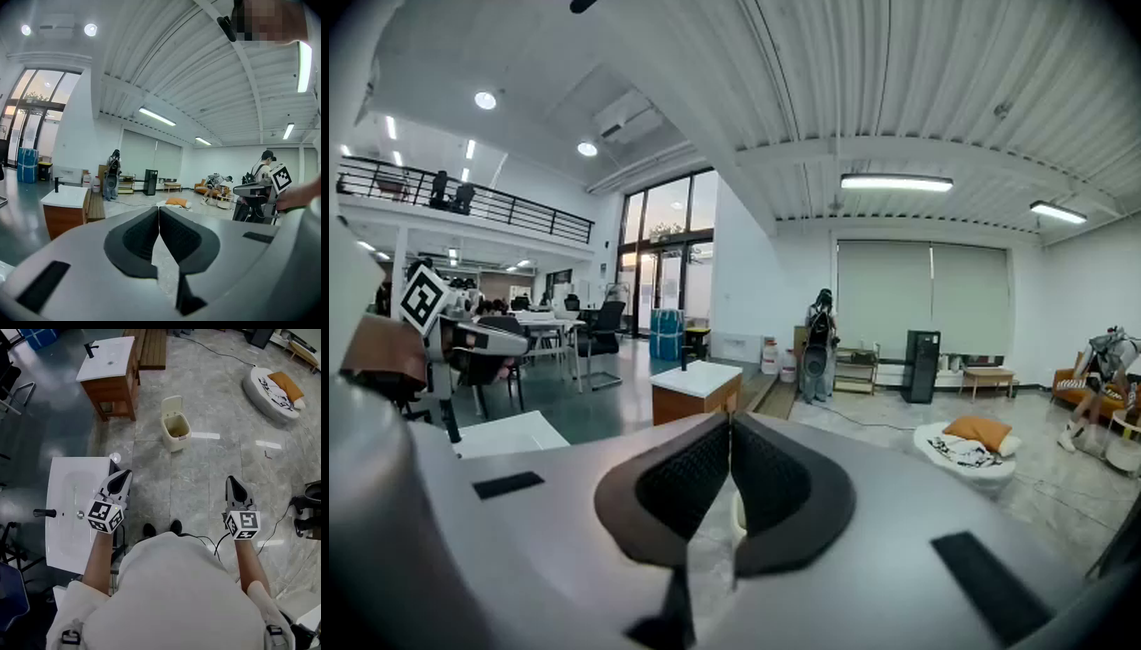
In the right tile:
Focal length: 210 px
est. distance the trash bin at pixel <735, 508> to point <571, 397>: 1.9 meters
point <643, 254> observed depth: 5.5 meters
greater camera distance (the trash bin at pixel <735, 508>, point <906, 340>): point <906, 340>
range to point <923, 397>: 2.4 meters
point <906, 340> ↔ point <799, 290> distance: 2.1 meters
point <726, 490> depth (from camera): 1.1 meters
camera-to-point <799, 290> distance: 3.6 meters
